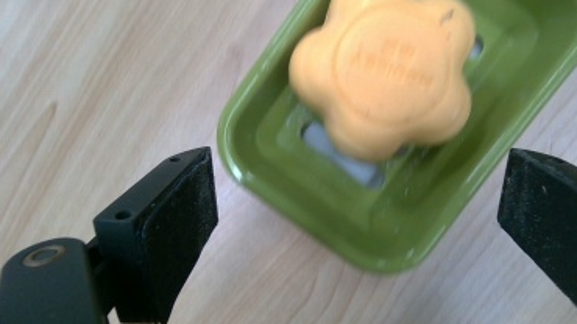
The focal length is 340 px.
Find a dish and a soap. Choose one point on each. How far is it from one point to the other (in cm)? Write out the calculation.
Dish: at (428, 212), depth: about 12.7 cm
Soap: at (382, 66), depth: about 10.4 cm
Difference across the image: about 5.3 cm
Depth difference = 12.7 - 10.4 = 2.3 cm
Straight-line distance = sqrt(difference across the image^2 + depth difference^2) = sqrt(5.3^2 + 2.3^2) = 5.8 cm
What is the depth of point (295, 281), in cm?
15.9
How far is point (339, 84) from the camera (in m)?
0.10
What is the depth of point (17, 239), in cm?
16.5
